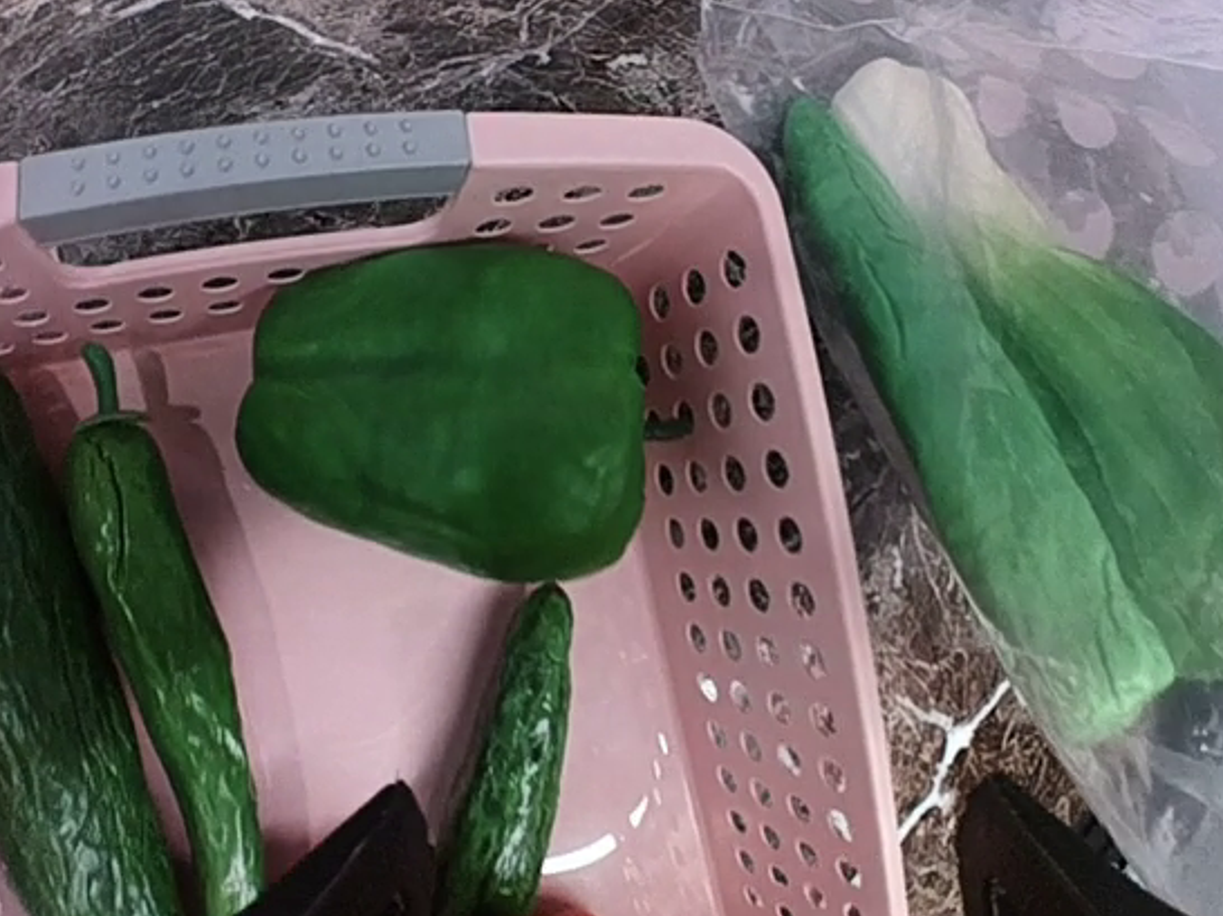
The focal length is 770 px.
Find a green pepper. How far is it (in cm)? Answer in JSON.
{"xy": [442, 406], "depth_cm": 13.8}
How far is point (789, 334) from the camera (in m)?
0.155
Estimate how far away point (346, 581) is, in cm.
17.9
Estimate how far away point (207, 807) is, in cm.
13.0
